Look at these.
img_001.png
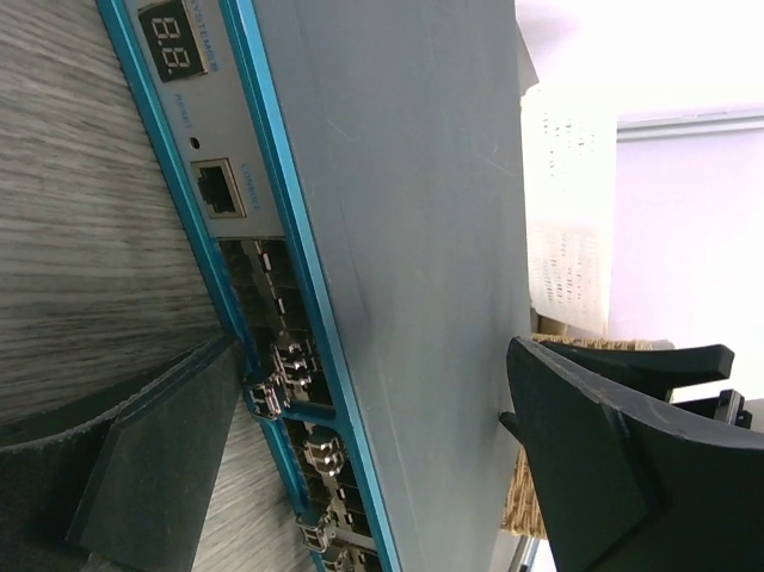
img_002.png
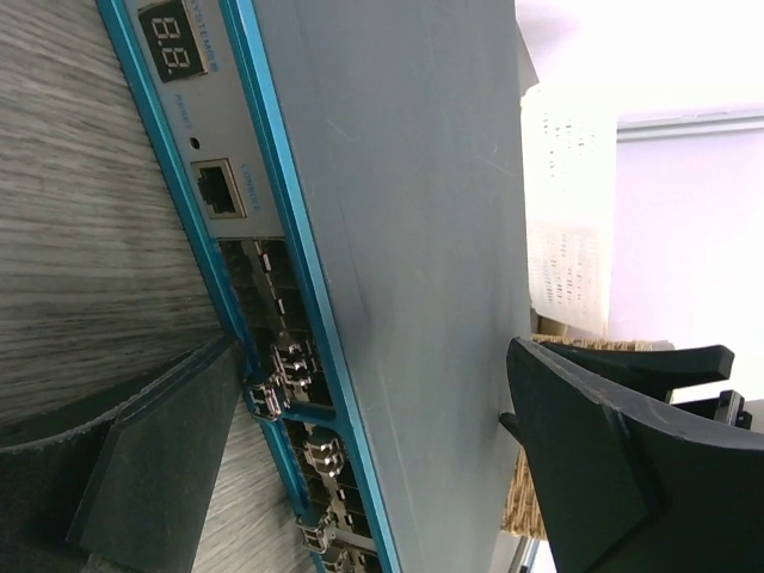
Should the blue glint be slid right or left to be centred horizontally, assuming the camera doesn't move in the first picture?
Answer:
right
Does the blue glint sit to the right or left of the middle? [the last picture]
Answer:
left
